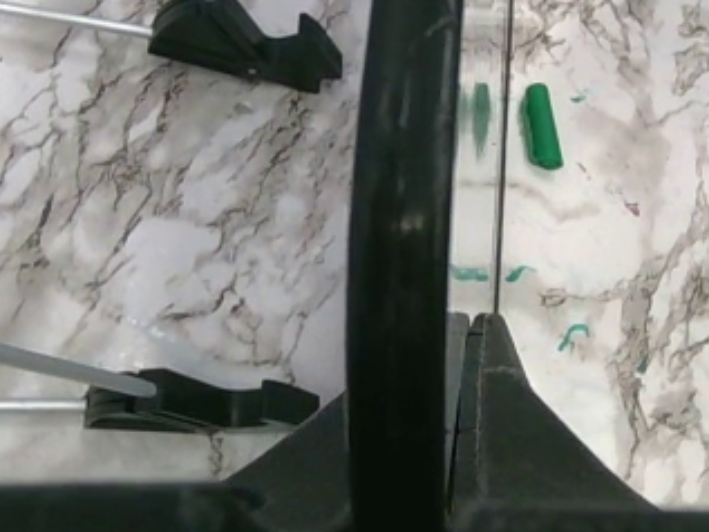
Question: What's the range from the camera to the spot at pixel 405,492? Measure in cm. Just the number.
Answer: 7.7

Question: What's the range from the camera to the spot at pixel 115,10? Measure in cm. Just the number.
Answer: 36.5

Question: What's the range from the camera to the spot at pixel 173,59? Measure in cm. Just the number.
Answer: 35.8

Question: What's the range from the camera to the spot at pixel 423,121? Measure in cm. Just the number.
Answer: 7.1

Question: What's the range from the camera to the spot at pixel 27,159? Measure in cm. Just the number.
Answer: 33.3

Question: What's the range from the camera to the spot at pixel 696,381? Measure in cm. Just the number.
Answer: 37.7

